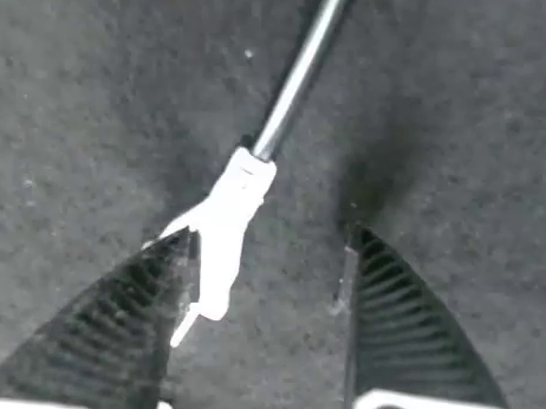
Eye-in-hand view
> How far off is the white plug at pixel column 226, row 221 from whoever took this picture?
12.4cm.
> How far off is the point at column 389, row 99 from whoever took this picture?
11.1cm.
> How far off is the point at column 382, row 389 from whoever took this picture?
8.5cm.
> How far off is the point at column 199, row 400 from whoever took this picture?
16.0cm.
> How far off is the point at column 33, row 274 from whoever took this picture?
13.3cm.
> How far off is the point at column 403, row 50 from whoever took this picture?
10.5cm.
